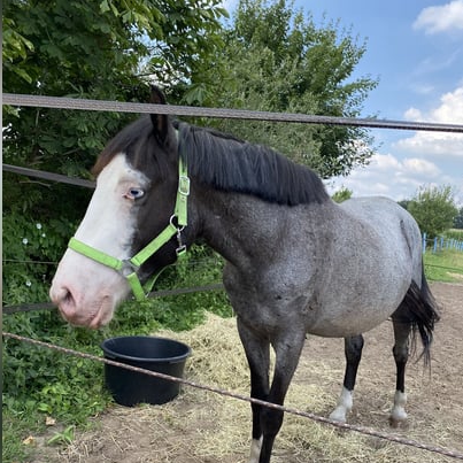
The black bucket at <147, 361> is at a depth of 2.77 m.
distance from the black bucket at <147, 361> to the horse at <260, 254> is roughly 1.14 m
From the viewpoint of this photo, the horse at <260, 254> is 1.90 m away.
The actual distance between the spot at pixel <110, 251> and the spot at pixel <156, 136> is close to 0.38 m.
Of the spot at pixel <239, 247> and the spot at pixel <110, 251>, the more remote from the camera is the spot at pixel <239, 247>.
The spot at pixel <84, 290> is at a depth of 1.51 m.
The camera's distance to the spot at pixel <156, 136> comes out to 1.60 m.
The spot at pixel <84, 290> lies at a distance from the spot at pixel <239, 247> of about 0.60 m.
